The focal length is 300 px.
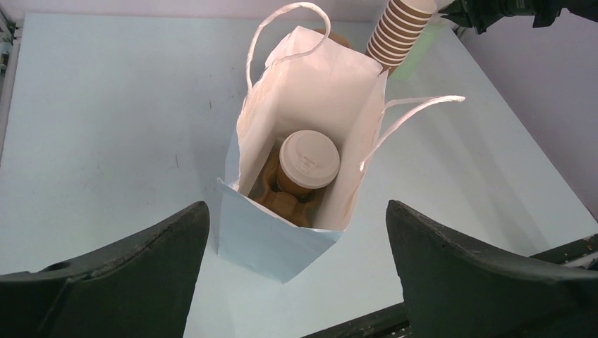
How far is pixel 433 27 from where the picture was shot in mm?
642

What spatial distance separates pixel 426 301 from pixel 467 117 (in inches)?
30.59

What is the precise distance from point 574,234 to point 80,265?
87.4 centimetres

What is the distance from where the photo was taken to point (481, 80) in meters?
0.853

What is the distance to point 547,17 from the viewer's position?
1.398 feet

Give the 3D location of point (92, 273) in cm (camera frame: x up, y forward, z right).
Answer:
(-2.3, 6.6, -4.6)

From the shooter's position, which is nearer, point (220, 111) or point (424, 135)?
point (220, 111)

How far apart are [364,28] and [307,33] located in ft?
1.904

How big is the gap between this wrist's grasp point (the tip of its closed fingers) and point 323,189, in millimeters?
332

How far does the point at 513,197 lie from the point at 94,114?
2.805 feet

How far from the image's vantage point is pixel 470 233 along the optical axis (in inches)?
23.02

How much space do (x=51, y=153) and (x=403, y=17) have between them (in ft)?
2.126

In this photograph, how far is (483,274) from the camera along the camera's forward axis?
0.230 ft

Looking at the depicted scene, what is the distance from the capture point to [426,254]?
0.332 feet

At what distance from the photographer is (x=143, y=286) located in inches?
3.40

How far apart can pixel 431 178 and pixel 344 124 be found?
296mm

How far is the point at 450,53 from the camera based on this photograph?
88.9 centimetres

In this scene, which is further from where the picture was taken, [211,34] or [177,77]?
[211,34]

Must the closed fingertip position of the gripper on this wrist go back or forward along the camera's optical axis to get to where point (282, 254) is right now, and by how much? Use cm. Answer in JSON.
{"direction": "forward", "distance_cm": 18.8}

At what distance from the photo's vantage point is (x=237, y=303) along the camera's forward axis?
0.432 metres

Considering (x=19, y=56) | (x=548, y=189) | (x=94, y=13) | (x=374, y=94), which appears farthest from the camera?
(x=548, y=189)

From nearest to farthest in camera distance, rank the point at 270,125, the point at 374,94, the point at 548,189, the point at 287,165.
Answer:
the point at 374,94, the point at 287,165, the point at 270,125, the point at 548,189

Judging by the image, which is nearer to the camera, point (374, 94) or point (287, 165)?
point (374, 94)

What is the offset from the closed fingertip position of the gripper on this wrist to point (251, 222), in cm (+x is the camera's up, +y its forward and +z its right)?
(-3.2, 13.6, -4.5)

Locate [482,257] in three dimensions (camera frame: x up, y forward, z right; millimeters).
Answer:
(-23, 77, 47)

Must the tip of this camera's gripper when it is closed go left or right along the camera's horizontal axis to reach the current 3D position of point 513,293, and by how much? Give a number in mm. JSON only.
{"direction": "right", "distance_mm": 44}

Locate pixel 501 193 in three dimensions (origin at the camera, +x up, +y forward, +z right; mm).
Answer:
(-52, 655, 439)
